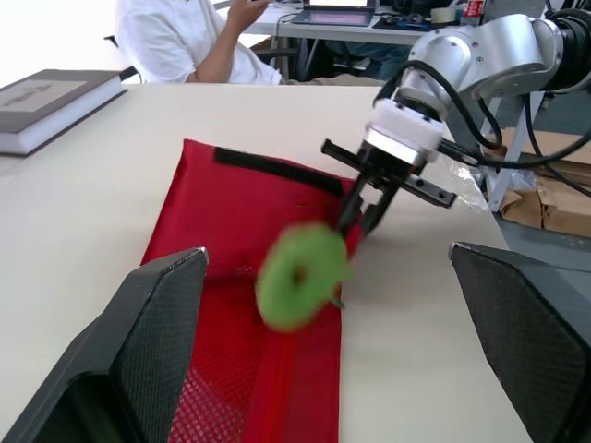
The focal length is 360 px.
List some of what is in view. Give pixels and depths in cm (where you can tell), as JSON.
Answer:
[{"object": "white shirt", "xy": [186, 38], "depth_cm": 94.7}, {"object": "tag", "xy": [300, 278], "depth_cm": 23.0}, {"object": "pouch", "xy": [241, 204]}]

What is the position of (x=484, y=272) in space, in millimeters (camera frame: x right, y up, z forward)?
(45, -11, 87)

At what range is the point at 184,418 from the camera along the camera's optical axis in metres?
0.208

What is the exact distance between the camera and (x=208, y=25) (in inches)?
39.77

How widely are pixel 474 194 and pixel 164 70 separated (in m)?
0.843

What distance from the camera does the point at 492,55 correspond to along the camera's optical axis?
0.282 meters

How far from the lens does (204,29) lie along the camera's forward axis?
0.994 metres

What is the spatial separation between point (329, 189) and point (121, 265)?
0.622ft

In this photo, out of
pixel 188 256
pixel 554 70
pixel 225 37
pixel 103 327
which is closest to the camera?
pixel 103 327

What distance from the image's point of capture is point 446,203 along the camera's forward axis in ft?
0.922

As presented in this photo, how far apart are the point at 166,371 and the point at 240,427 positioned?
0.160 m

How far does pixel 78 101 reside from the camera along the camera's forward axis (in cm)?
56.5

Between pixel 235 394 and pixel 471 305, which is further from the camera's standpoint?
pixel 235 394

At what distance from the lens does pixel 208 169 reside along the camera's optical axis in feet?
0.923

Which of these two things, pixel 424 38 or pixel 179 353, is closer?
pixel 179 353

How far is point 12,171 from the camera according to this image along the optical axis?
454 mm

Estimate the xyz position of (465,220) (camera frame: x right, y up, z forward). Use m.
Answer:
(0.168, 0.006, 0.359)

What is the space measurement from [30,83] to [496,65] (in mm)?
700
